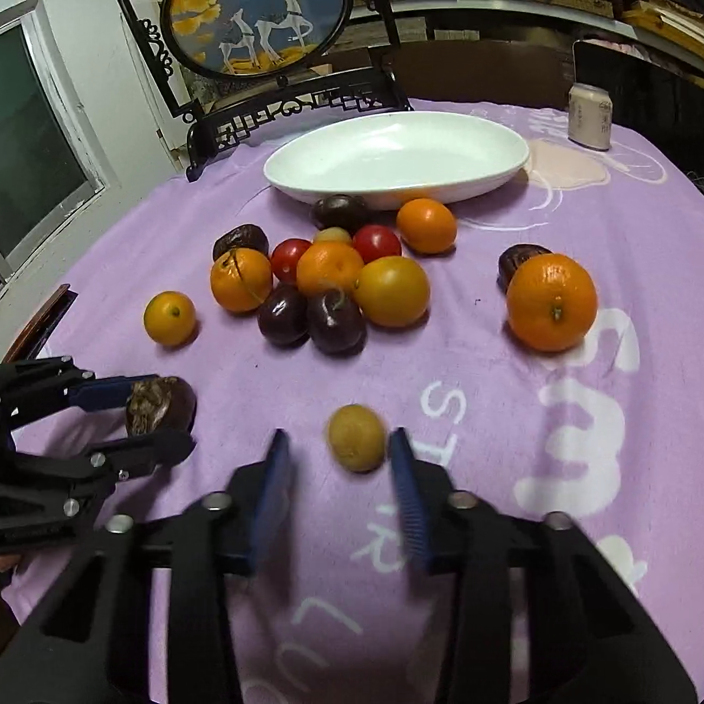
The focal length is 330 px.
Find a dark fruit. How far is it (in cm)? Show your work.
Position in the image: (282, 316)
Edge pixels: (282, 284), (282, 346)
Apparent span = 346 - 284 = 62 px
Physical span ≈ 3.3 cm
Distance from the camera = focal length * physical span / apparent span = 330 * 3.3 / 62 = 17.6 cm
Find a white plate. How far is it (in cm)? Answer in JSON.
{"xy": [391, 160], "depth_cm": 30.1}
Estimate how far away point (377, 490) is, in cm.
12.2
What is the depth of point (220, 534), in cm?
6.8
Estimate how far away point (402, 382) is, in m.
0.150
